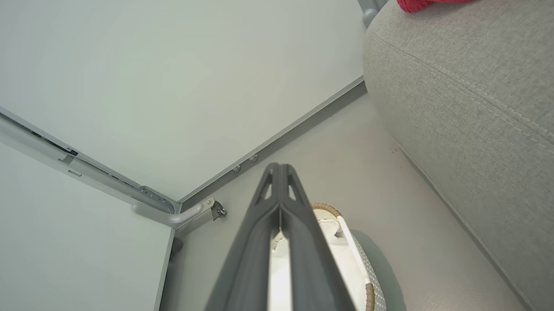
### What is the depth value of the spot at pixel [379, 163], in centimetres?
63.6 cm

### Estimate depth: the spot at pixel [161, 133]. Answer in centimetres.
82.5 cm

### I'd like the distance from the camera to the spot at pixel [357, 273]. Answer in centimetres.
42.8 cm

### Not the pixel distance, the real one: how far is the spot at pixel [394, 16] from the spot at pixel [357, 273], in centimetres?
43.4 cm

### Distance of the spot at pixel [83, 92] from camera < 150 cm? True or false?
True

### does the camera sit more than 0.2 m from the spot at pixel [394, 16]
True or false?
True

